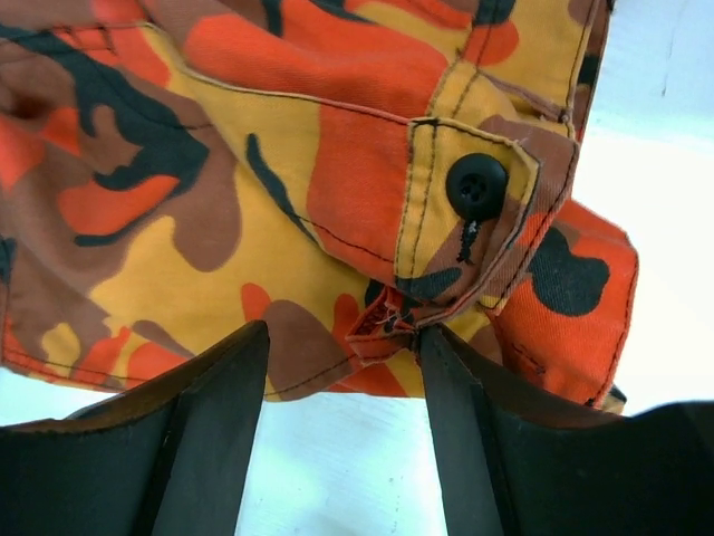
Tell me the sideways distance I'd have to cover to line up with the black button at column 476, row 184.
a: right: 38 millimeters
b: left: 38 millimeters
-> a
